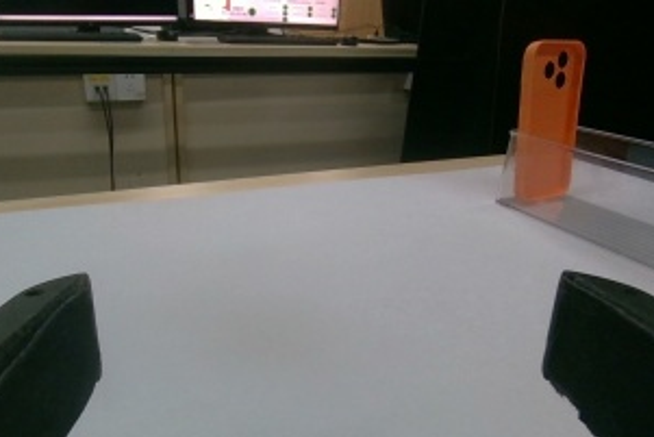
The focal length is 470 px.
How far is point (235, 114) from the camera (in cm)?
159.8
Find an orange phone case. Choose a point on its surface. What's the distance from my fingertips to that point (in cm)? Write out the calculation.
Where the fingertips would meet: at (314, 292), depth ≈ 11.4 cm
Orange phone case: at (552, 57), depth ≈ 45.1 cm
Forward = object depth - fingertip depth = 45.1 - 11.4 = 33.7 cm
Right of the fingertips ≈ 25.9 cm
Down from the fingertips ≈ -20.4 cm
Straight-line distance = √(forward² + right² + down²) = √(33.7² + 25.9² + (-20.4)²) = 47.1 cm
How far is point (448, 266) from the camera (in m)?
0.363
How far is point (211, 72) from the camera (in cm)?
146.3
